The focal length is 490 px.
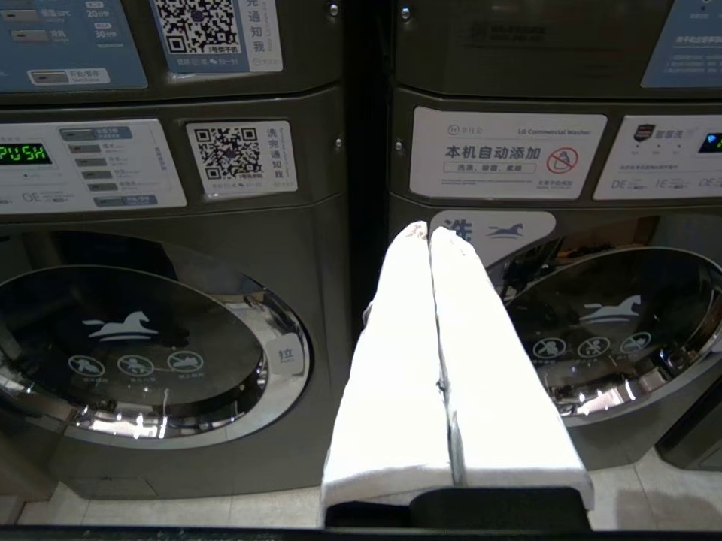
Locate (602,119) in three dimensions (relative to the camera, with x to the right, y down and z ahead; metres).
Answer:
(0.238, -0.150, 0.479)

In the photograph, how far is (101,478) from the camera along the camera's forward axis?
42.94 inches

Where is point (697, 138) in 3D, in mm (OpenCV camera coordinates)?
(348, -137, 494)

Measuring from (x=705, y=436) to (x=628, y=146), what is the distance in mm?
910

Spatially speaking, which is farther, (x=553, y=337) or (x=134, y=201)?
(x=553, y=337)

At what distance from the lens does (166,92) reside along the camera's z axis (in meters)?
0.454

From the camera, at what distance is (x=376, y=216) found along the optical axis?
65.8 centimetres

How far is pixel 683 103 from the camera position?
46.7 centimetres

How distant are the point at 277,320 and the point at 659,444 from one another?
42.37 inches

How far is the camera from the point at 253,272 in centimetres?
63.7

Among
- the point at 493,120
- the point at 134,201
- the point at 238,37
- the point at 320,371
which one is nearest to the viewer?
the point at 238,37

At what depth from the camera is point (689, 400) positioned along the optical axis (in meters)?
0.959

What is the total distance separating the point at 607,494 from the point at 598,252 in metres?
0.823

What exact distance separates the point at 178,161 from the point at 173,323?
0.962 ft

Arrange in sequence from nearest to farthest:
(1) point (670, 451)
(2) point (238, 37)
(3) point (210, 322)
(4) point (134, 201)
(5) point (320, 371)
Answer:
(2) point (238, 37) < (4) point (134, 201) < (3) point (210, 322) < (5) point (320, 371) < (1) point (670, 451)

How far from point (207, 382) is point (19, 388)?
0.294 m

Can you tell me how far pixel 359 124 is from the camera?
0.549 metres

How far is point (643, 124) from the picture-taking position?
481 millimetres

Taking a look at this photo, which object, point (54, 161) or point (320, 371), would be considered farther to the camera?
point (320, 371)

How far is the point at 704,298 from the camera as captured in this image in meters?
0.725

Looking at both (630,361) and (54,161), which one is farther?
(630,361)

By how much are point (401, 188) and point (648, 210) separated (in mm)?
292

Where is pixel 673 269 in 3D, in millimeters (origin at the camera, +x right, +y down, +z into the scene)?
(439, -2, 672)
